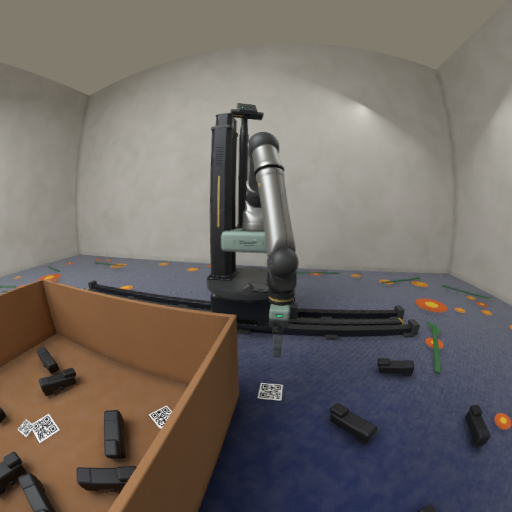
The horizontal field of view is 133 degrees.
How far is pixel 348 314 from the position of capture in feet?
3.648

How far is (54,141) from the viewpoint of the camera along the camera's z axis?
1.907 metres

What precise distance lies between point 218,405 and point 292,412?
272mm

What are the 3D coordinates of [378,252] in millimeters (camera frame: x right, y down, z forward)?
(1284, -37, 2077)

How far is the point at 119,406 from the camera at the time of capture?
46.2 centimetres

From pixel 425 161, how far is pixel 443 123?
671 mm

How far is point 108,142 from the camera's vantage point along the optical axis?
232.6cm

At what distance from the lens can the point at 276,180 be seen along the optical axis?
0.532 metres

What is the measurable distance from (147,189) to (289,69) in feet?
7.124

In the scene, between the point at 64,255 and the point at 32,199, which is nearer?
the point at 32,199

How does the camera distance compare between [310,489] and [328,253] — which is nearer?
[310,489]

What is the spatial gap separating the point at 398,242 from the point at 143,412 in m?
2.479

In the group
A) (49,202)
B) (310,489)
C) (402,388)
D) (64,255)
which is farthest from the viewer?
(64,255)

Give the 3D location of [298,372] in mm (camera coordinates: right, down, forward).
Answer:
(155, 424, 719)

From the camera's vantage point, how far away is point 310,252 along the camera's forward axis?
2.198 meters

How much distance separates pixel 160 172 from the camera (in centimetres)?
228.9

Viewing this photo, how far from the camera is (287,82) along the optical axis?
73.65 inches

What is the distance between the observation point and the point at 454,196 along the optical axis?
5.832 feet

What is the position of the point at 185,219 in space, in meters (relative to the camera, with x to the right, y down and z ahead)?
(-0.781, -0.405, 2.346)

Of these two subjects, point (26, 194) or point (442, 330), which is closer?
point (442, 330)

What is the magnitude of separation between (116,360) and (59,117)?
11.695 ft

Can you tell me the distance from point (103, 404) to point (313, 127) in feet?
8.318

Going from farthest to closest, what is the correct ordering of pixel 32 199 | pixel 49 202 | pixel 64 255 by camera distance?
pixel 64 255
pixel 49 202
pixel 32 199
